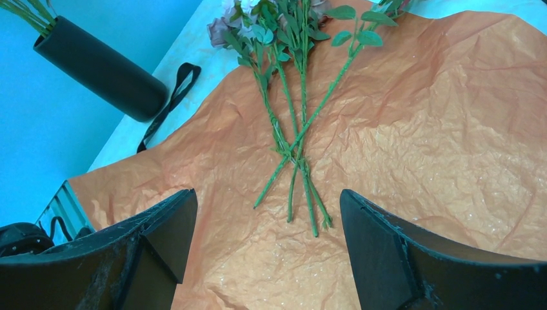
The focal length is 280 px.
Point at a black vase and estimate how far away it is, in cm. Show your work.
Position in the image: (99, 68)
Edges: (89, 89), (115, 50)
Size in the image = √((115 - 89)² + (89 - 50)²) = 47 px
Real size ≈ 8.6 cm
Distance = focal length · real size / size in the image = 280 · 8.6 / 47 = 51.2 cm
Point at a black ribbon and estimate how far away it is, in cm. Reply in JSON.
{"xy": [187, 69], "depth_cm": 57.3}
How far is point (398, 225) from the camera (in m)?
0.10
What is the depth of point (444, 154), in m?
0.26
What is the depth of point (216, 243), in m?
0.36
